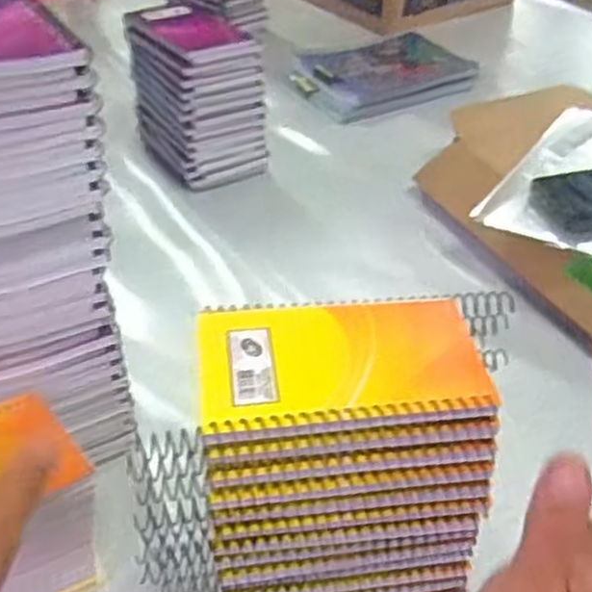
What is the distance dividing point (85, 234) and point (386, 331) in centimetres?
18.6

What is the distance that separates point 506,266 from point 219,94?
1.095 feet

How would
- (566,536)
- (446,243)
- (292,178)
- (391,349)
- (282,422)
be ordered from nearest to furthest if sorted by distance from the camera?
(566,536), (282,422), (391,349), (446,243), (292,178)

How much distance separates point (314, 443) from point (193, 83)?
1.749ft

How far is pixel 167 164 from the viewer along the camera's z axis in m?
0.844

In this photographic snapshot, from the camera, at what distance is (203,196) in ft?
2.729

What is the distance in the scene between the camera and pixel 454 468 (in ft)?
1.120

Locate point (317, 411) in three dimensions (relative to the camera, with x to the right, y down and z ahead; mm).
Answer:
(9, 50, 326)

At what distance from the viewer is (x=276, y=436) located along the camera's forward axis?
323 millimetres

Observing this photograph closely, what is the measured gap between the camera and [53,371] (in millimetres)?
481

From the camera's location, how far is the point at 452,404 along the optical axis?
330 millimetres

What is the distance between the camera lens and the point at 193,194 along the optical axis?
0.833 meters

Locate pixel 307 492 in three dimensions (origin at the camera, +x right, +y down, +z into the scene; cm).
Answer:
(0.5, 8.8, 33.9)

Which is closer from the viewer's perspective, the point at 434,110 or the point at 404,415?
the point at 404,415

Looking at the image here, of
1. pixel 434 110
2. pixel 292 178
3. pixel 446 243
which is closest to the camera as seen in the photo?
pixel 446 243

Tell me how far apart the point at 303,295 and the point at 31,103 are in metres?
0.371

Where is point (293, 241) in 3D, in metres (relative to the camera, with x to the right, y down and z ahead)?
(-0.002, -0.054, 0.784)

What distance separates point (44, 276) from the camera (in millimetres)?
446

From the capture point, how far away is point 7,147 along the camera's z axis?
15.59 inches

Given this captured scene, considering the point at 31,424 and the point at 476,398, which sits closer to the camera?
the point at 476,398

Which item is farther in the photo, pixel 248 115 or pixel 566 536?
pixel 248 115

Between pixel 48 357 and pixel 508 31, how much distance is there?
1.091 m

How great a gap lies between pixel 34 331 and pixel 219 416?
184 mm
